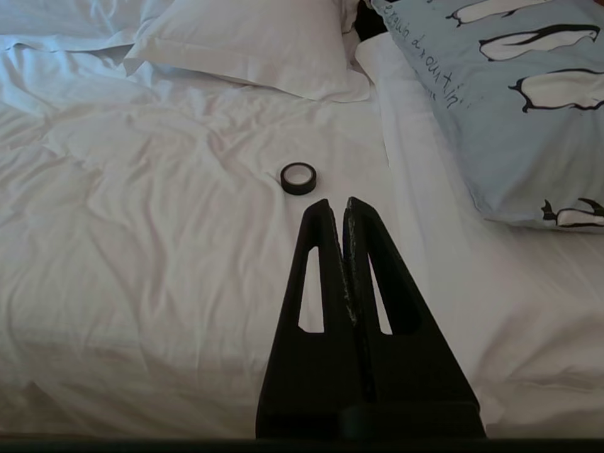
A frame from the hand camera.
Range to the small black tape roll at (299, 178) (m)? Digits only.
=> 0.624
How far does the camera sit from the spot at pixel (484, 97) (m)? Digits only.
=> 0.443
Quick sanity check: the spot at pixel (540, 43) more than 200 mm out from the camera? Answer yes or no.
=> yes
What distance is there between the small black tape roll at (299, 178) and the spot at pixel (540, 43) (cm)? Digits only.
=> 35.5
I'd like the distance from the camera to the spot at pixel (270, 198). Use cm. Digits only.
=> 59.5
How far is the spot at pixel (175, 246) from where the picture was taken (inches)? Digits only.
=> 20.5
